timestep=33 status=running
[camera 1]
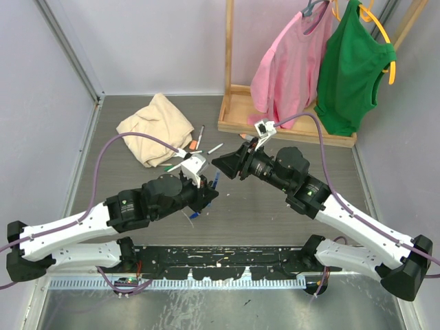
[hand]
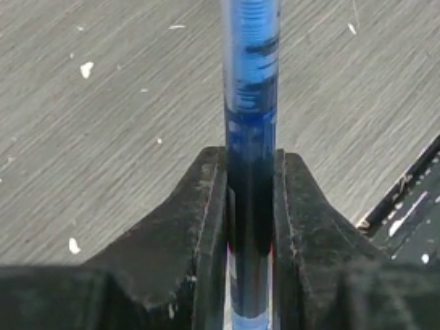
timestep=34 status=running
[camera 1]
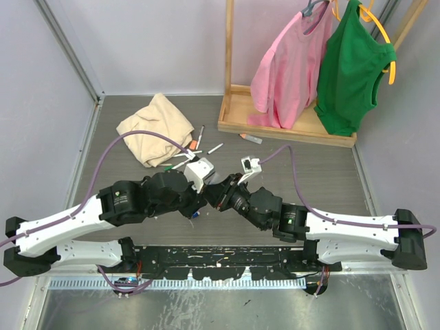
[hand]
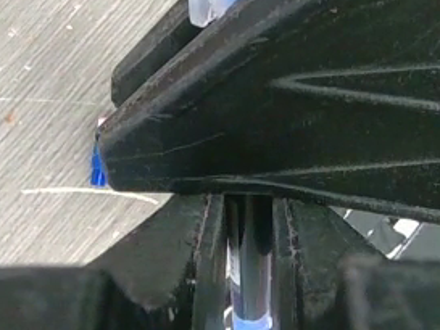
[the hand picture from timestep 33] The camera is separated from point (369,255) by 3.5 inches.
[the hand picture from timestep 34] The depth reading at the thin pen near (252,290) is 5.7 inches.
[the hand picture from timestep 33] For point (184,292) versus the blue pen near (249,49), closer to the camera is point (184,292).
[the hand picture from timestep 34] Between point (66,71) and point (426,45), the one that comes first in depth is point (426,45).
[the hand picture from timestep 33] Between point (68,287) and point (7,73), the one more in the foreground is point (68,287).
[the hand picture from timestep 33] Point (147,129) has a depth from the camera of 15.5 inches.
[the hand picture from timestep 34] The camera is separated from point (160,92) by 3.8 inches.
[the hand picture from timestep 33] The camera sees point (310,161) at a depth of 16.3 inches.
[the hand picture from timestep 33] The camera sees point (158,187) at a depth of 15.4 inches.
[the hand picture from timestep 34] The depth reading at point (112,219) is 15.3 inches.
